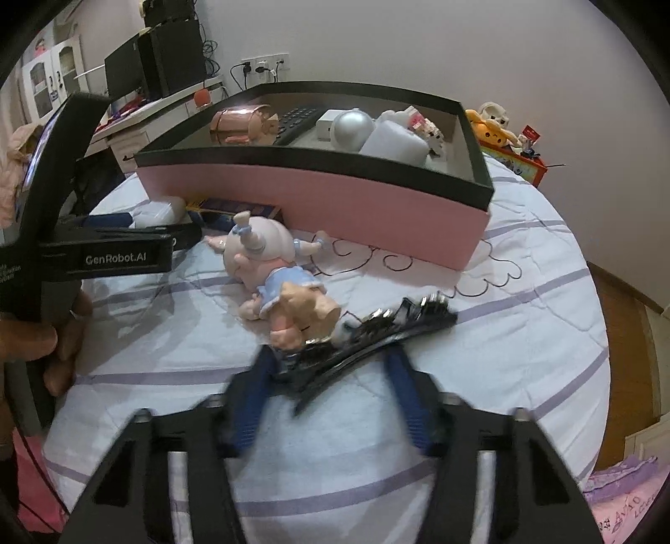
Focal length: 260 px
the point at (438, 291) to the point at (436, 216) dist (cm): 4.1
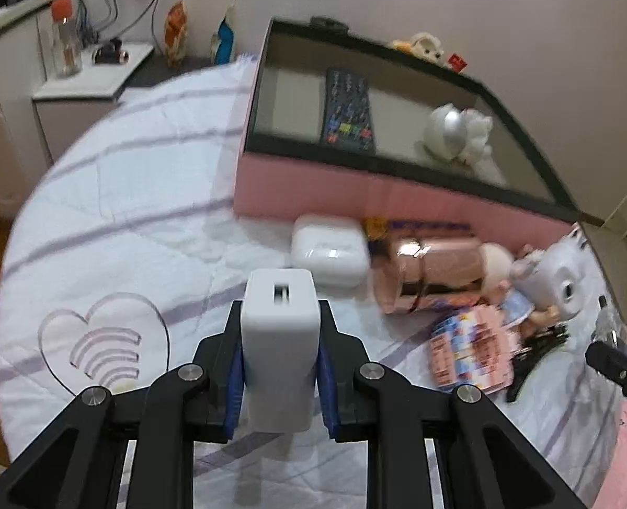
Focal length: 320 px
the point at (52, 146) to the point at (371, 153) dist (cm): 108.6
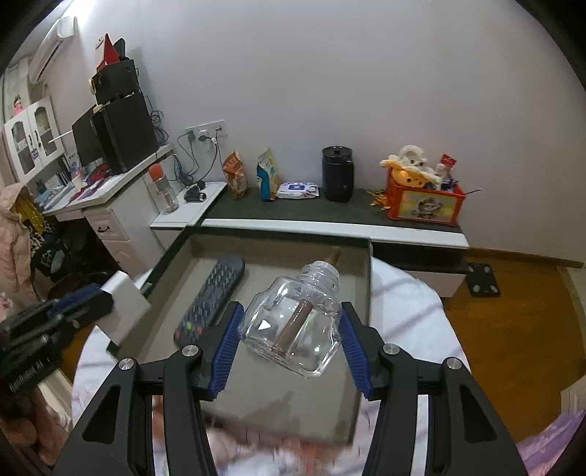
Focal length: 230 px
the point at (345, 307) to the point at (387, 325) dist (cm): 17.2
